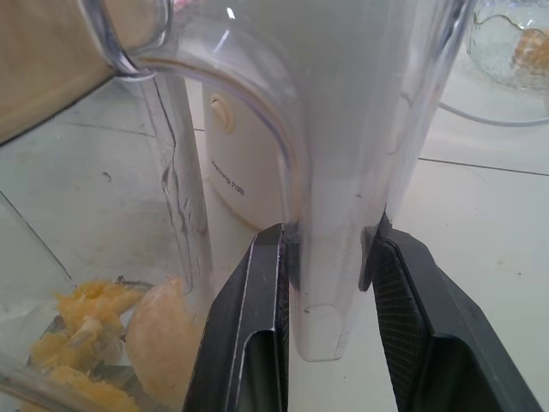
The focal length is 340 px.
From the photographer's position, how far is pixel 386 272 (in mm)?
76

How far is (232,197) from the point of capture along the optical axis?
6.68 inches

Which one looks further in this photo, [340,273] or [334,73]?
[340,273]

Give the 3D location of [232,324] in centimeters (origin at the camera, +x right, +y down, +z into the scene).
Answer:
(-0.7, 2.2, 6.1)

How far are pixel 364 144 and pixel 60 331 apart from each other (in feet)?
0.445

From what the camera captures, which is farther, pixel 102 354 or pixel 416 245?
pixel 102 354

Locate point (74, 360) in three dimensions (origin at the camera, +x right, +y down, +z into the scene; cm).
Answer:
(-7.3, 5.9, 12.7)

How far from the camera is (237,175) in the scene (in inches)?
6.33

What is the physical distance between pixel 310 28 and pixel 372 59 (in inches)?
0.50

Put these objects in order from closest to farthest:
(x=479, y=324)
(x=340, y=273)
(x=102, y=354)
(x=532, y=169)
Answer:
1. (x=479, y=324)
2. (x=340, y=273)
3. (x=102, y=354)
4. (x=532, y=169)

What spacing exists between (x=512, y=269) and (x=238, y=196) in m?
0.184

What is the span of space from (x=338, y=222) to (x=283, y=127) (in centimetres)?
2.5

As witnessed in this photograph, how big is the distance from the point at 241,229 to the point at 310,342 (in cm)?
8.3

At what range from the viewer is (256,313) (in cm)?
6.2

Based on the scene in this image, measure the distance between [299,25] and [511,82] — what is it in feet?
1.230

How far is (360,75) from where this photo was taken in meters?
0.064

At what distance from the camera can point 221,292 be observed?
0.069 meters

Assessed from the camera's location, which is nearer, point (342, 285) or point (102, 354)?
point (342, 285)

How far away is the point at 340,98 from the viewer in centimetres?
6.6

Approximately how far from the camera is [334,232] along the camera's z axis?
3.12 inches

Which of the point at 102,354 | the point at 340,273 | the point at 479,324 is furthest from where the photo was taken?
the point at 102,354

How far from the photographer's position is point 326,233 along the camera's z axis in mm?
80

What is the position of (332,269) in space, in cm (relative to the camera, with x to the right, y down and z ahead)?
(1.6, 1.7, 8.7)
